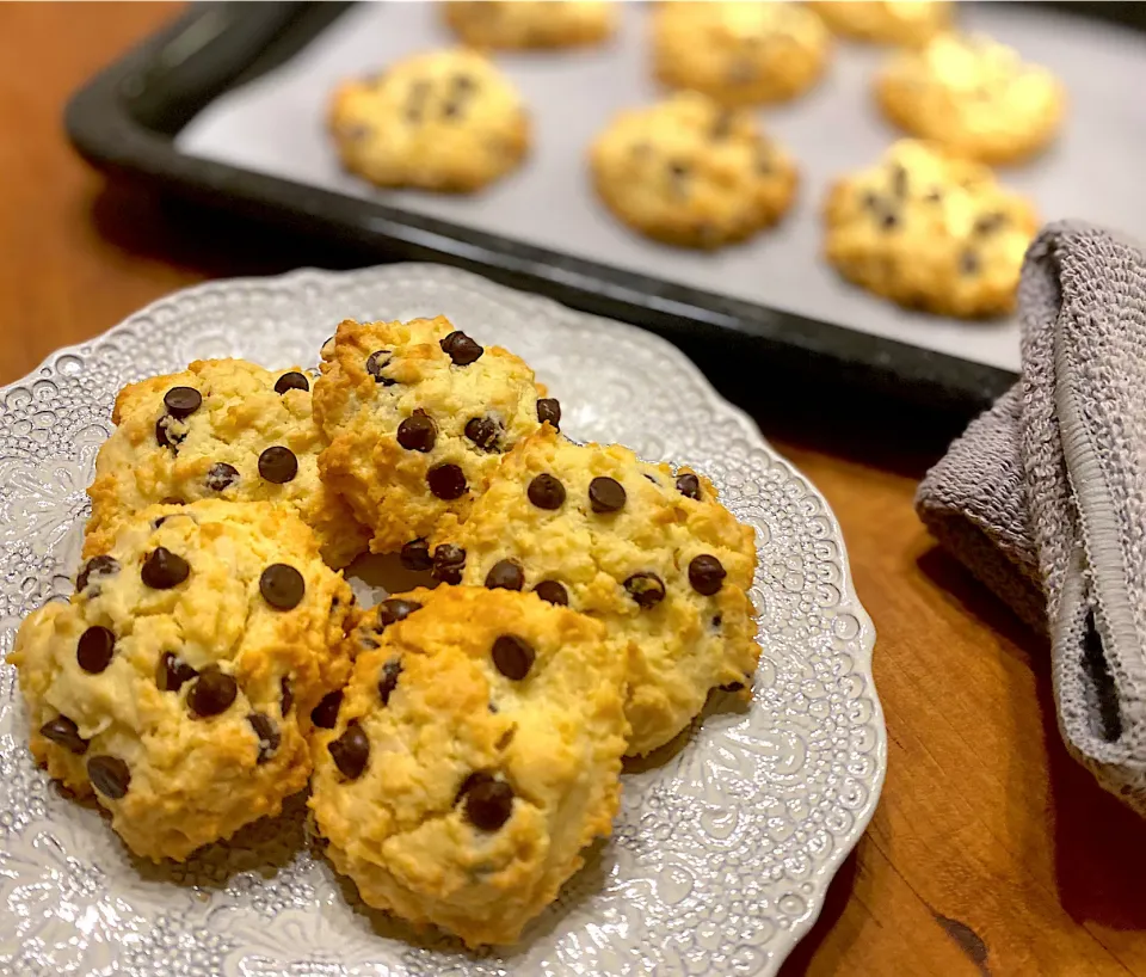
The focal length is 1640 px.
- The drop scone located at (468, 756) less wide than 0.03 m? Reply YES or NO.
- NO
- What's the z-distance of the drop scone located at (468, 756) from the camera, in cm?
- Somewhere near 32.1 cm.
